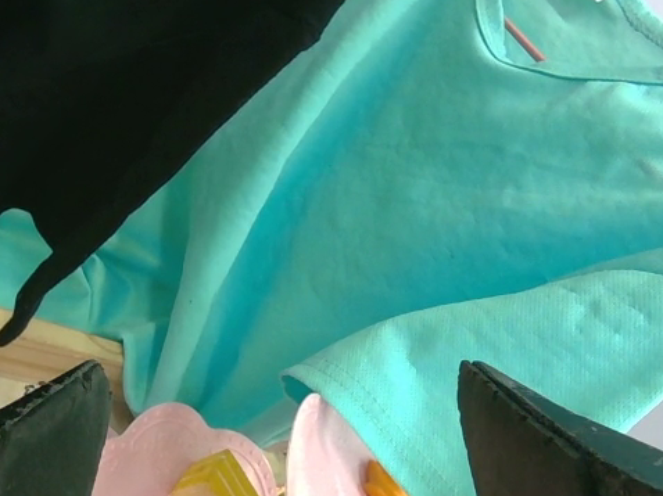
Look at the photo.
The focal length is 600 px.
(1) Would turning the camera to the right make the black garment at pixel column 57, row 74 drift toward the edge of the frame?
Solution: yes
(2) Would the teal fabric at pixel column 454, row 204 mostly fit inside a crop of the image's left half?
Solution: no
